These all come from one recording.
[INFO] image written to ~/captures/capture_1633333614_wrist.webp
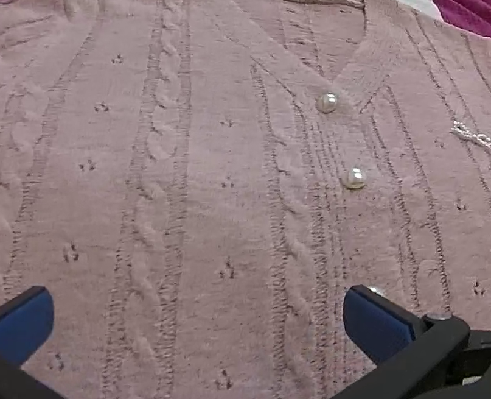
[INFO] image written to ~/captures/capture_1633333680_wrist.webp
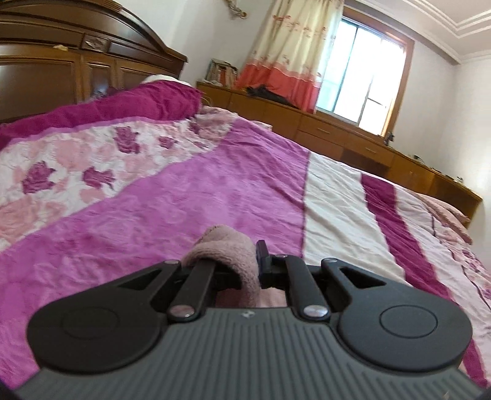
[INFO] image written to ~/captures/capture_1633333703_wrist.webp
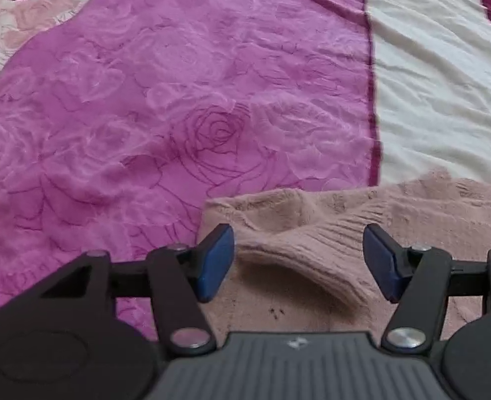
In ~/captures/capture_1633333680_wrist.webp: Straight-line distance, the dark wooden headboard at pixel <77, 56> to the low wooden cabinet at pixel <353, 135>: 94.5 inches.
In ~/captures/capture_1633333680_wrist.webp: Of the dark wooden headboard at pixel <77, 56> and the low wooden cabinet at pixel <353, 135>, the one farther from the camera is the low wooden cabinet.
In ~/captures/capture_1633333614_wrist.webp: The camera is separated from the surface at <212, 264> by 7.8 inches.
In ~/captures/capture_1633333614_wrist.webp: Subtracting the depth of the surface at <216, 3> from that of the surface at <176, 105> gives -2.8 inches.
